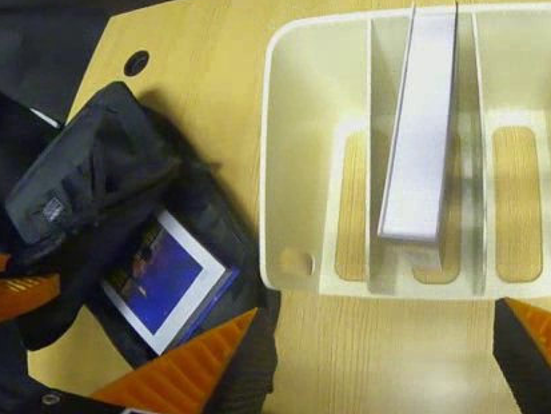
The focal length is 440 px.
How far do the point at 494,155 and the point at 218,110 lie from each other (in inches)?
14.02

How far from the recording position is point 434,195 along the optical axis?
19.2 centimetres

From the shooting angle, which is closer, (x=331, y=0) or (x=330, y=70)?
(x=330, y=70)

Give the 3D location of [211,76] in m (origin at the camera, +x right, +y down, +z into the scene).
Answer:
(-0.097, -0.205, 0.579)

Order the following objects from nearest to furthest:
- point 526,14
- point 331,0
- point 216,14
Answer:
point 526,14, point 331,0, point 216,14

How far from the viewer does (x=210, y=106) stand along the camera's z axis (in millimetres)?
565

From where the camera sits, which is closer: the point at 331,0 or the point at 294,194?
the point at 294,194

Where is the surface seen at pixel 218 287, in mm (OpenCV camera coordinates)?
(-63, 99, 448)

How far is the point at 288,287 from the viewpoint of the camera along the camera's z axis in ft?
1.264

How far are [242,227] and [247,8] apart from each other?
380 millimetres

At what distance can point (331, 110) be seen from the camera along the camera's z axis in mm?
440

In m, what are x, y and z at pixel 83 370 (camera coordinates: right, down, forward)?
(-0.311, 0.298, 0.574)

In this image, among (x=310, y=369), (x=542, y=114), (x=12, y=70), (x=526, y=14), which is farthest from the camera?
(x=12, y=70)

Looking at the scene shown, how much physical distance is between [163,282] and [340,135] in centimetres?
27.9

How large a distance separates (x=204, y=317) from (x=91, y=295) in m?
0.192

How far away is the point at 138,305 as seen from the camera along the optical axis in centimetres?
48.8

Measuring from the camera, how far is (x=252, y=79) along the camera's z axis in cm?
54.6

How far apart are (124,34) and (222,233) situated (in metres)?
0.495

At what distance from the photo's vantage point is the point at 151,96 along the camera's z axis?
2.036 ft

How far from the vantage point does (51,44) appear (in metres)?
0.705

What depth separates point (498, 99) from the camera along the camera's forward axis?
1.214 ft

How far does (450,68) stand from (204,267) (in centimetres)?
34.2
